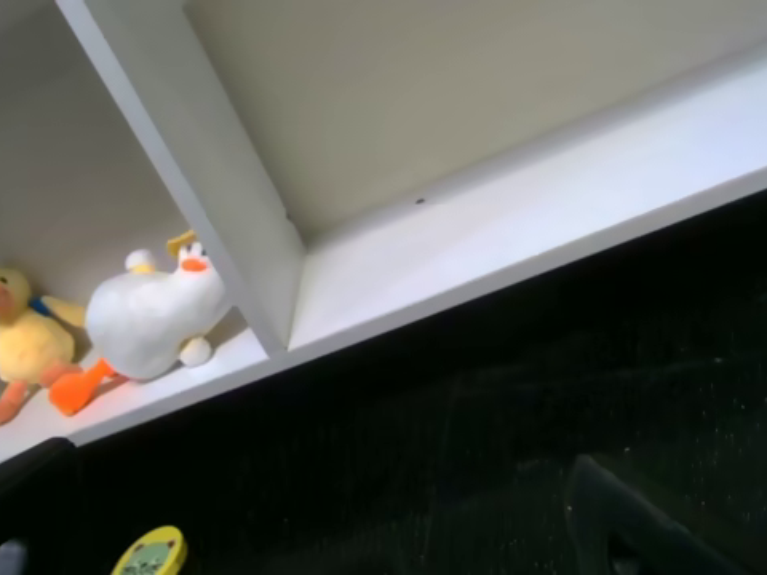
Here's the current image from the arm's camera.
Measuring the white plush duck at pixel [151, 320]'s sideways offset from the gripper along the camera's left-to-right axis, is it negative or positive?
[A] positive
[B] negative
B
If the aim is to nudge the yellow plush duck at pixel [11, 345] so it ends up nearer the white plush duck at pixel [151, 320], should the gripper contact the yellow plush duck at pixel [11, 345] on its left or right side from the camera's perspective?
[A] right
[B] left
B
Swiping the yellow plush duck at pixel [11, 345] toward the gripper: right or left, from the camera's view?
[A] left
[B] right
B
